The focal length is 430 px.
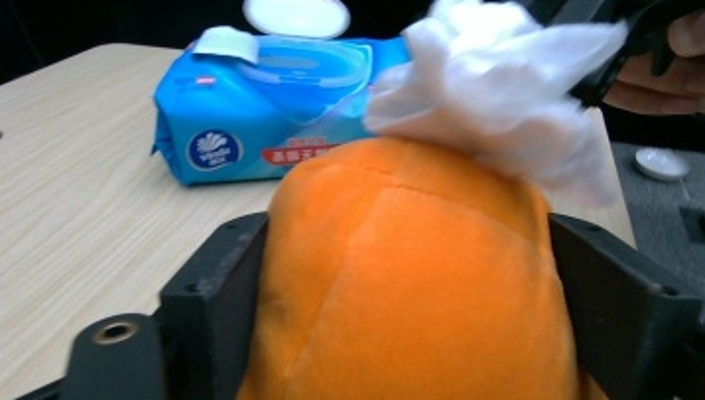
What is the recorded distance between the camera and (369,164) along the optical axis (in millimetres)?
89

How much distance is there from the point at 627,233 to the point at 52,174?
410 millimetres

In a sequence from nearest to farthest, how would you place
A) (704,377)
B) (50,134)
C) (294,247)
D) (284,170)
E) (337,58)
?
(704,377)
(294,247)
(284,170)
(337,58)
(50,134)

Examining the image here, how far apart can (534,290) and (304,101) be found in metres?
0.23

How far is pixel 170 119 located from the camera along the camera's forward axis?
0.28m

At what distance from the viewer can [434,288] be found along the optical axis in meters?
0.07

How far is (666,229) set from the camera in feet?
3.95

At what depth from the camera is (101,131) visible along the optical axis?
381mm

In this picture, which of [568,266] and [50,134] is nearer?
[568,266]

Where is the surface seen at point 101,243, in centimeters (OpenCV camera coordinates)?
(-15.4, 2.7, 26.7)

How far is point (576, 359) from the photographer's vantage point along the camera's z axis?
0.260 feet

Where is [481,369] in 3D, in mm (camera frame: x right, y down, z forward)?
(22, 29, 71)

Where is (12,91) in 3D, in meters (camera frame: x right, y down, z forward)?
(-0.345, -0.110, 0.448)

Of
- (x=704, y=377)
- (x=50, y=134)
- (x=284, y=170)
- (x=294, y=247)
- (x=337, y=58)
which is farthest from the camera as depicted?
(x=50, y=134)

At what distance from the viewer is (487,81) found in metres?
0.08

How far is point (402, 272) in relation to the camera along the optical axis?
0.07 metres

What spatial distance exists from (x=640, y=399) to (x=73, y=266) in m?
0.28

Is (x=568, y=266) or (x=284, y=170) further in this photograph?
(x=284, y=170)

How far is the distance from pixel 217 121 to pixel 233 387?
9.12 inches

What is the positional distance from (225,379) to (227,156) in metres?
0.24

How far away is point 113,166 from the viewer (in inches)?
13.20

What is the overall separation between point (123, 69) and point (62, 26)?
105.6cm

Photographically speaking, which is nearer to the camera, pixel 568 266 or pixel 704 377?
pixel 704 377
